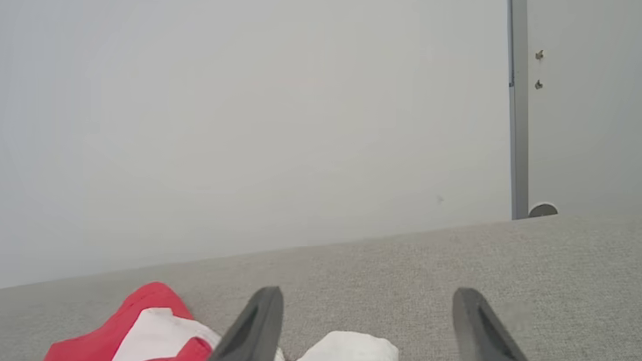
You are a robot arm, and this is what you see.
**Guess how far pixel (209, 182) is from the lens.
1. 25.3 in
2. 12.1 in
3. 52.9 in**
1.

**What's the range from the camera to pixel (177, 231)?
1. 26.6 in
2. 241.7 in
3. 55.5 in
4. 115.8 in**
1.

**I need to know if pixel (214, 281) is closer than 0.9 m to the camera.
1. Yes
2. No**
1.

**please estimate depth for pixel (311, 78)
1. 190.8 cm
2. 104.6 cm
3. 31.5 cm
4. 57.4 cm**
4.

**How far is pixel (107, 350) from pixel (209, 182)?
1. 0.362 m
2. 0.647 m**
1.

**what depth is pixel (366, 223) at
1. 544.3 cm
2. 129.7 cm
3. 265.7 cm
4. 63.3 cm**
4.

